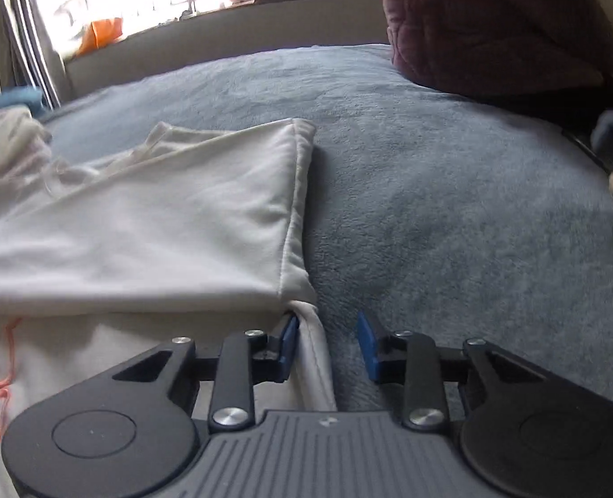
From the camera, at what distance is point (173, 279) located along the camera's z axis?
177 millimetres

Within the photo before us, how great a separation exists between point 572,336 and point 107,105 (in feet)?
2.758

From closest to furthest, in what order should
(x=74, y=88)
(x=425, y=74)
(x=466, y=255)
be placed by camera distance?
(x=466, y=255), (x=425, y=74), (x=74, y=88)

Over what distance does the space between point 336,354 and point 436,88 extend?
44.9 cm

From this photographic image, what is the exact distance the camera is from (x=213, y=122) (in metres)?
0.382

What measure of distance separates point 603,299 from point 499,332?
8.1 cm

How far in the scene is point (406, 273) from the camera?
17.6 cm

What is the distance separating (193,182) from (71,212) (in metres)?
0.135

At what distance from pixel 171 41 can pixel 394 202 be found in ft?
4.845

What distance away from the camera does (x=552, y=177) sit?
0.745ft

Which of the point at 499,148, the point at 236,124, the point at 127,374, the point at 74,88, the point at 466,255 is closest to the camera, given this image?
the point at 127,374

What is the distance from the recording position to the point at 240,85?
49.4 centimetres

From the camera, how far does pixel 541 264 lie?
0.165 meters

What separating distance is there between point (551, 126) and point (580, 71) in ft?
0.429

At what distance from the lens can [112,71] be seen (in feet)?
4.100

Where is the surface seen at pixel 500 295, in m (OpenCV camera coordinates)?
(0.102, 0.025, 0.155)

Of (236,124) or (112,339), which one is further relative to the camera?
(236,124)

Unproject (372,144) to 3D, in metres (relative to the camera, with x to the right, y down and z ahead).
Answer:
(0.058, -0.093, 0.287)

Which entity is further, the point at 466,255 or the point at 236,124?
the point at 236,124

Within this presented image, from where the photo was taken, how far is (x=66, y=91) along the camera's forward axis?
1227 millimetres

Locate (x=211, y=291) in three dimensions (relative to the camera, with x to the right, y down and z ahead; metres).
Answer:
(-0.045, 0.020, 0.153)

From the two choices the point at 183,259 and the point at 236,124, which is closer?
the point at 183,259

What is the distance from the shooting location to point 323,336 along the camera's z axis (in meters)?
0.141
